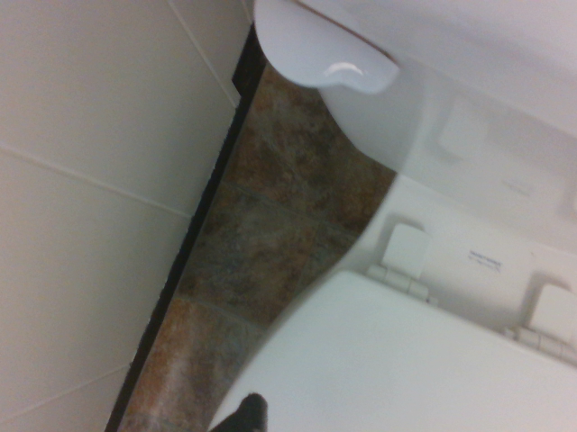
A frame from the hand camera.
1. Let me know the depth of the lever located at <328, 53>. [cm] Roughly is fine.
25 cm
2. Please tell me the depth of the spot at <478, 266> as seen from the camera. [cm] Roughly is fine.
52 cm
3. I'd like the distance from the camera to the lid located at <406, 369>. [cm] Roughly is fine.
46 cm
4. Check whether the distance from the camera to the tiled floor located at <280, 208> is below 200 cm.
yes
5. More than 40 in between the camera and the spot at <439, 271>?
no
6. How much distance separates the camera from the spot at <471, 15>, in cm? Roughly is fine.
19 cm
